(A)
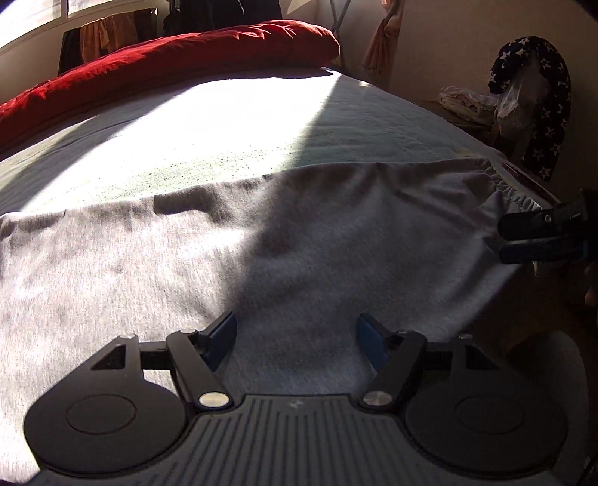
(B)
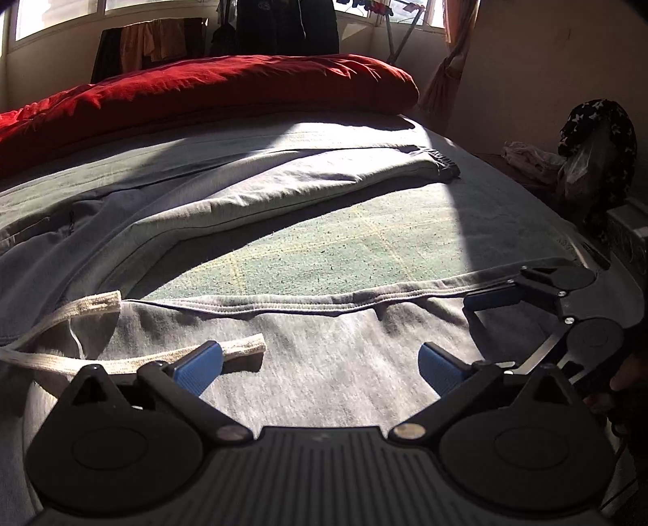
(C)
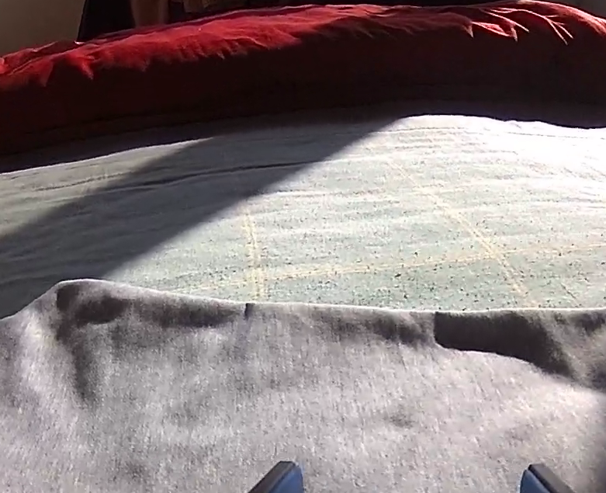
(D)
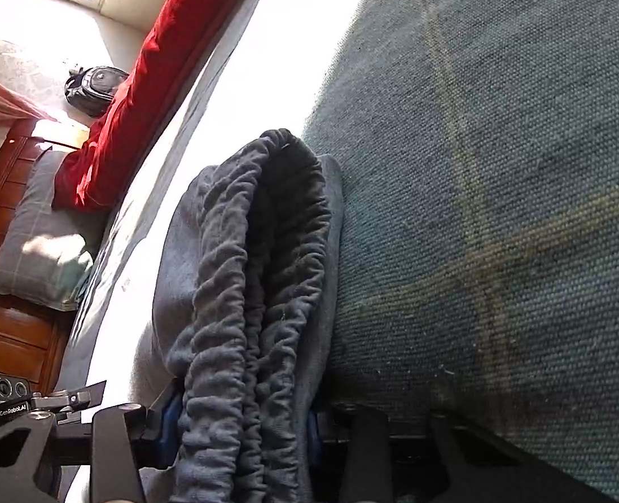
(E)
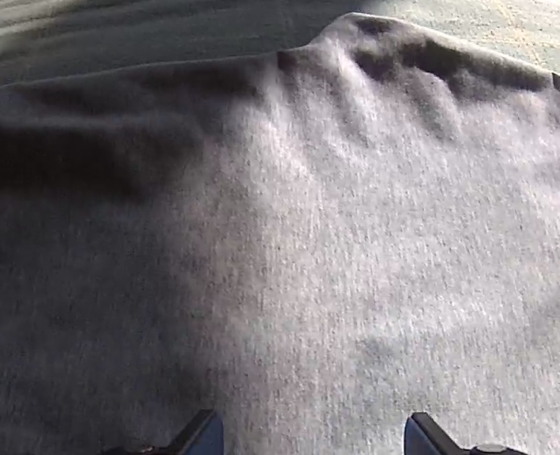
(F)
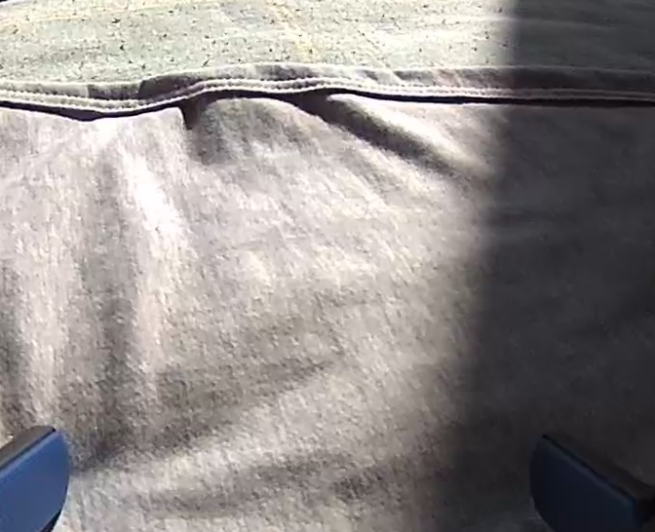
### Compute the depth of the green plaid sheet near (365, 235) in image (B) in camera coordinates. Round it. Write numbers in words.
thirty-two centimetres

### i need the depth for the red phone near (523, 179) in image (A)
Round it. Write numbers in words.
thirty-eight centimetres

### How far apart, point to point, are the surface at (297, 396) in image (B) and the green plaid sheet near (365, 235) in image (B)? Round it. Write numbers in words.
nineteen centimetres

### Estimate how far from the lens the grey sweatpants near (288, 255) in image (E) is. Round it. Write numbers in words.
twenty-two centimetres

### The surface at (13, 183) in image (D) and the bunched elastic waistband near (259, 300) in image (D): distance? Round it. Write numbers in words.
one hundred seventy-two centimetres

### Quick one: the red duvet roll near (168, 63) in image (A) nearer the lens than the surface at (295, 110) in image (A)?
no

